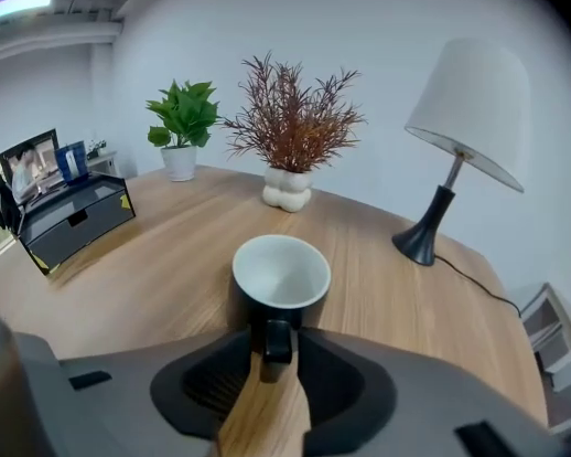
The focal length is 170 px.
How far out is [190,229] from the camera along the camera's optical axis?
0.812 ft

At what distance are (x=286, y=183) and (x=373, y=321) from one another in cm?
25.8

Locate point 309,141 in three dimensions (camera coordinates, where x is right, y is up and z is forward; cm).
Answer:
(4.0, 14.2, 26.1)

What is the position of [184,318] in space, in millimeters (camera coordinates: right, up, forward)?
(-96, -85, 128)

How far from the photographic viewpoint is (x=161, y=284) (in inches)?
6.02

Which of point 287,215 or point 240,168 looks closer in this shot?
point 287,215

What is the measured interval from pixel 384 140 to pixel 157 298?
3.006ft

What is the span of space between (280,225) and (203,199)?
0.190 m

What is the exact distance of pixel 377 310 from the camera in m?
0.171

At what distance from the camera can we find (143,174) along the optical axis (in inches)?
18.76

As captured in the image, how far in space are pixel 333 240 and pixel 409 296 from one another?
14.6 centimetres

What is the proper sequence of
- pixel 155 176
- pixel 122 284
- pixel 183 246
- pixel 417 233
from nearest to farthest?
pixel 122 284 < pixel 183 246 < pixel 417 233 < pixel 155 176

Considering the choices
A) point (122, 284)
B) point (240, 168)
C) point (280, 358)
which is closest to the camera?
point (280, 358)

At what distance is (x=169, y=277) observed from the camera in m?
0.163

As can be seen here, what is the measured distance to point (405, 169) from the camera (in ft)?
2.225

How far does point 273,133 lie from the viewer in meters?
0.278

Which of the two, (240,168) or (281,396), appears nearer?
(281,396)

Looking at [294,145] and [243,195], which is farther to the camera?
[243,195]

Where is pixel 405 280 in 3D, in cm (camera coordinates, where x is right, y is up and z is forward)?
(18.4, -7.5, 22.0)

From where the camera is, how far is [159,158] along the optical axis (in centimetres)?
139.6

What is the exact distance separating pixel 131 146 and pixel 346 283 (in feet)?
8.479

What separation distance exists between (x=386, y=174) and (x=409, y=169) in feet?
0.364

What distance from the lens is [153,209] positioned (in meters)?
0.285
